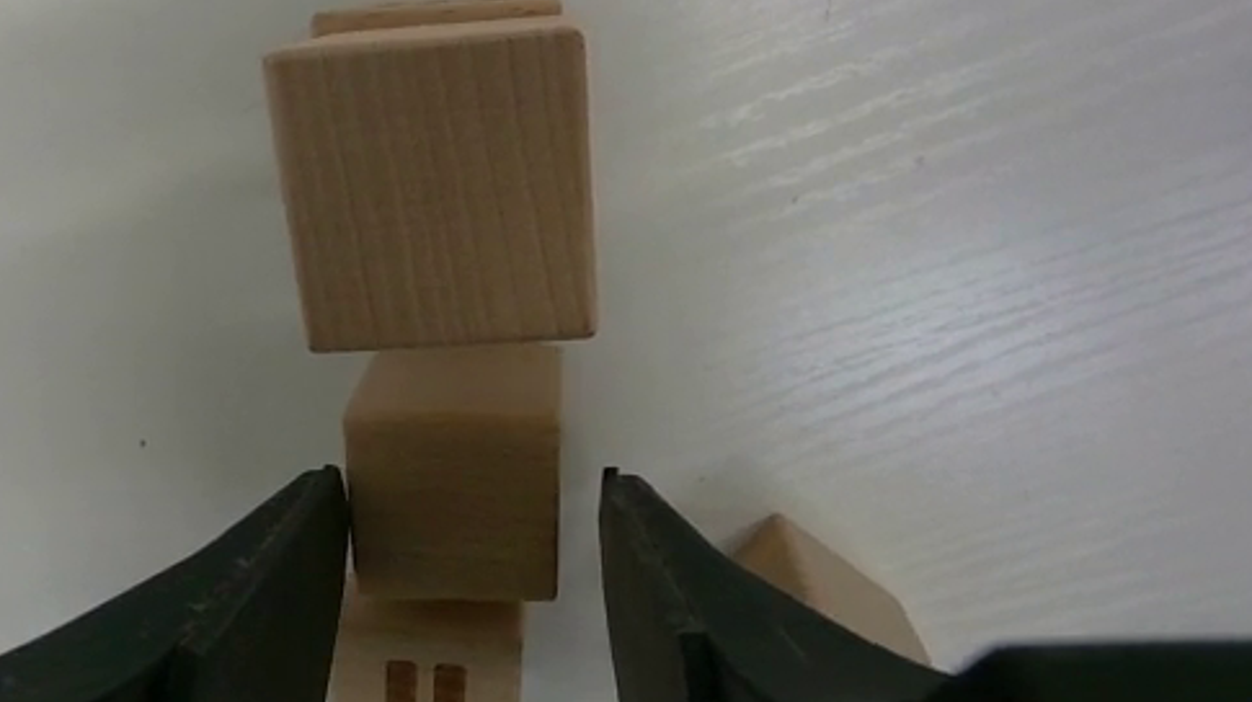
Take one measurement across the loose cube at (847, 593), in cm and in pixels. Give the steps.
Real size ≈ 3.3 cm
Opposite edges: (746, 529), (920, 640)
Apparent size = sqrt((920 - 746)^2 + (640 - 529)^2) = 206 px
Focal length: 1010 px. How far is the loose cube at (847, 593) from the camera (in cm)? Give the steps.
Distance = focal length * real size / apparent size = 1010 * 3.3 / 206 = 16.2 cm
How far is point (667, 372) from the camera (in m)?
0.163
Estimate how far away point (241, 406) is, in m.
0.170
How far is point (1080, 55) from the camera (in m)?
0.142
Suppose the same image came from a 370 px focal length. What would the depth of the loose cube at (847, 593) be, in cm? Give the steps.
Distance = focal length * real size / apparent size = 370 * 3.3 / 206 = 5.9 cm
